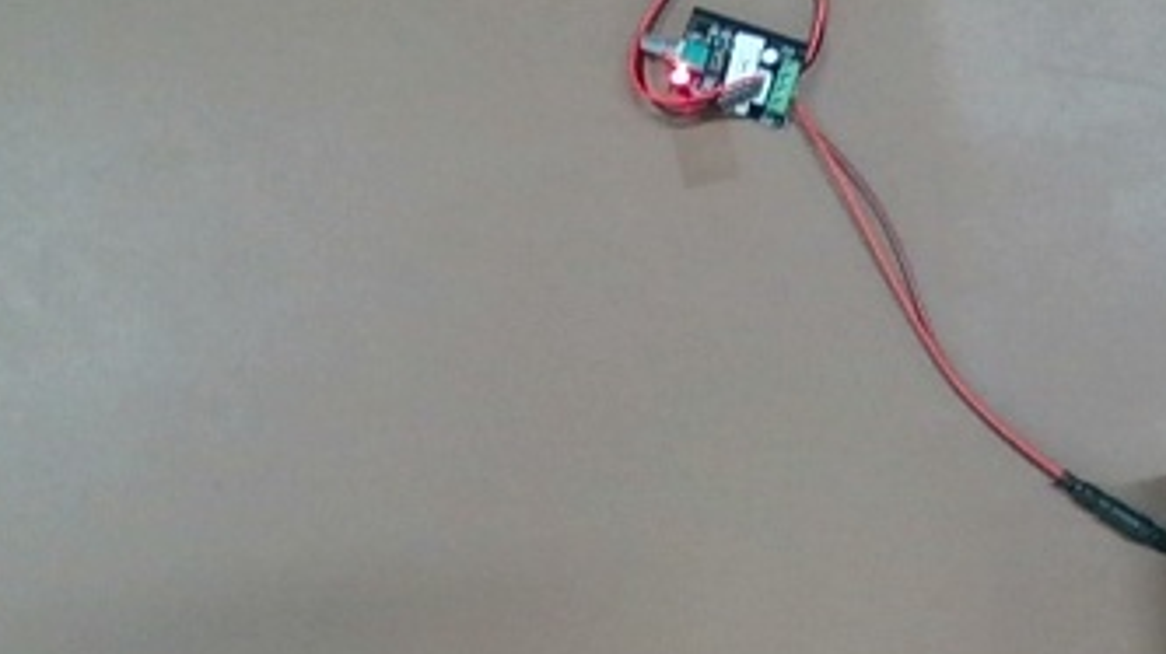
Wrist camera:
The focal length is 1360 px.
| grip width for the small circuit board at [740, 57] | 1.9 inches |
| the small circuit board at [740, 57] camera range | 21.3 inches |
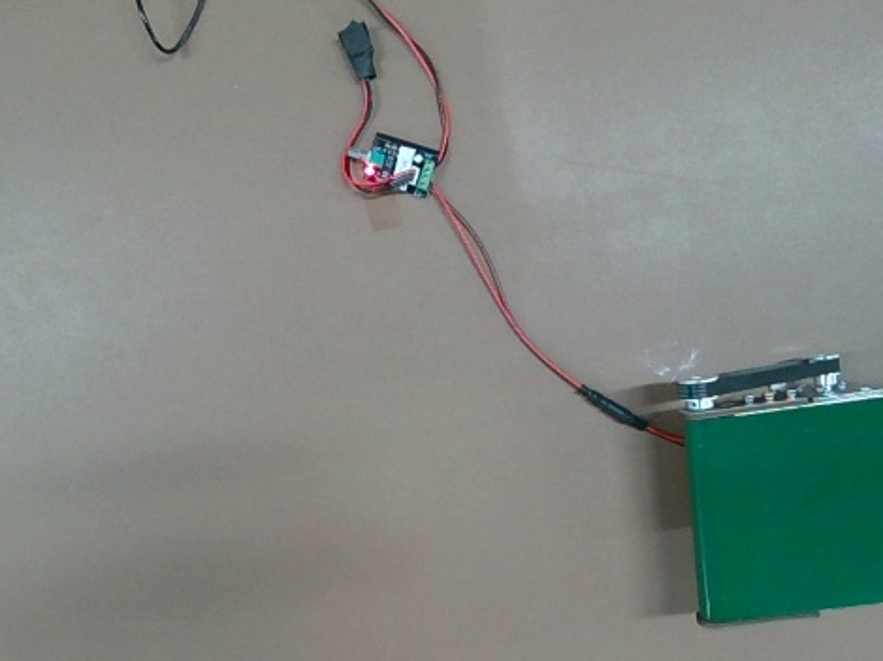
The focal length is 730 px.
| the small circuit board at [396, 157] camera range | 20.9 inches |
